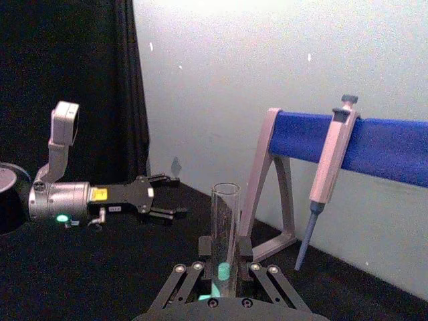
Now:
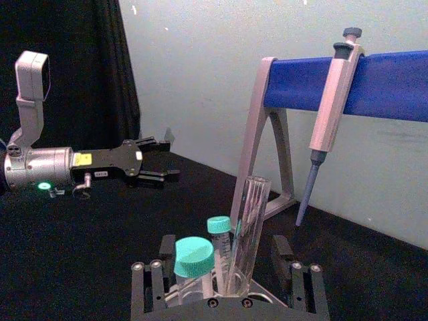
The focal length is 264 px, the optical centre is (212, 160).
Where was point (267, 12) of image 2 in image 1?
[274, 63]
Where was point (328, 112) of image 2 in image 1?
[326, 167]
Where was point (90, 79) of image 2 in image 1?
[105, 107]
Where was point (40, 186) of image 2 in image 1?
[58, 218]
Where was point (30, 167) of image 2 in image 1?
[51, 201]
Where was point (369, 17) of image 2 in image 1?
[366, 78]
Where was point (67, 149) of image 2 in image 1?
[86, 184]
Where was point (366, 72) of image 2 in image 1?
[362, 133]
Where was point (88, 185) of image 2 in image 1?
[103, 220]
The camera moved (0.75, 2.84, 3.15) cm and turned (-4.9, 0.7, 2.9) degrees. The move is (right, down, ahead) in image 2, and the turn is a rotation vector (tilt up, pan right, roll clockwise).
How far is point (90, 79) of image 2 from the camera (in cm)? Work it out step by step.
Same point in image 1: (105, 107)
Lens distortion: small
Corrected for the turn = (105, 107) rotated by (4.9, -0.7, -2.9) degrees = (96, 88)
Parallax in y = 88 − 79 = 9 px, too small to triangulate
Depth by eye ≈ 92.4 cm
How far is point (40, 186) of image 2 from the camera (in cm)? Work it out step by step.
Same point in image 1: (58, 218)
Lens distortion: small
Corrected for the turn = (58, 218) rotated by (4.9, -0.7, -2.9) degrees = (59, 203)
Parallax in x = 59 − 40 = 19 px
Pixels from centre = 59 − 212 = -153 px
Depth = (focal length × move right − pixels from centre × move ahead) / parallax = (264 × 0.75 − (-153) × 3.15) / 19 = (198 − (-481.95)) / 19 = 679.95 / 19 = 35.8 cm
